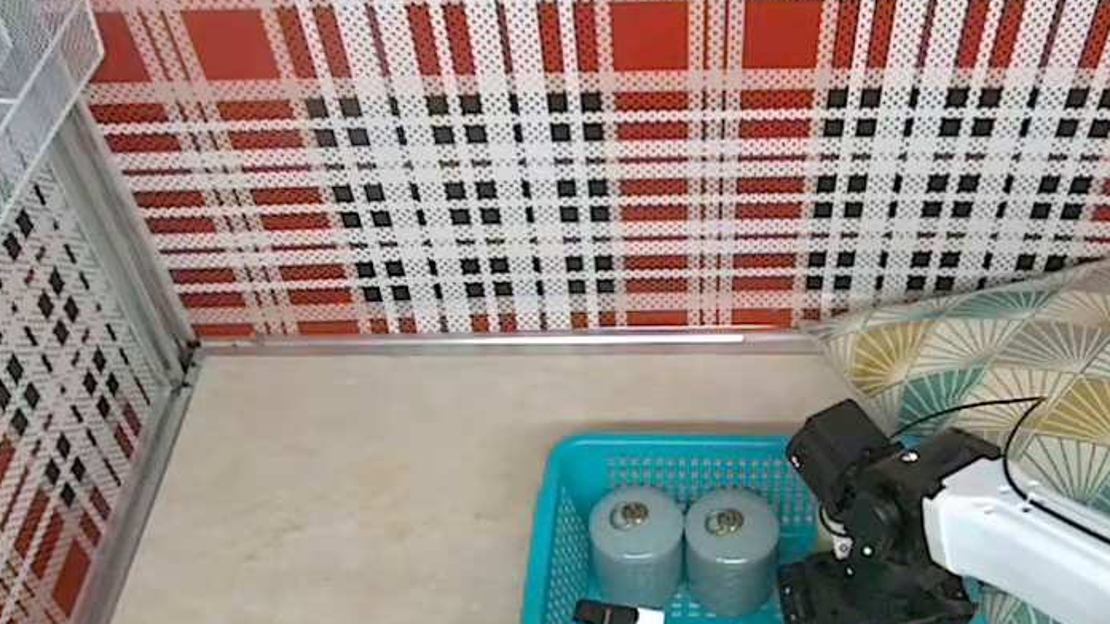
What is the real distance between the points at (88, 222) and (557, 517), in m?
0.544
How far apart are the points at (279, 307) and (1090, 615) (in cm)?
95.8
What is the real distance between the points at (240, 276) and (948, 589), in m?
0.804
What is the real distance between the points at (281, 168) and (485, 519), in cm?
39.1
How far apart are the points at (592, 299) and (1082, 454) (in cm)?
56.4
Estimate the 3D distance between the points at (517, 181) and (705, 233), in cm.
19.9
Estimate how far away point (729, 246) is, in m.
1.223
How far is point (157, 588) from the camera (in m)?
1.065
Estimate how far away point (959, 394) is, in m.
0.991
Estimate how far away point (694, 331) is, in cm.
129.7
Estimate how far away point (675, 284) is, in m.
1.251
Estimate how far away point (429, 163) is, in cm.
112.4
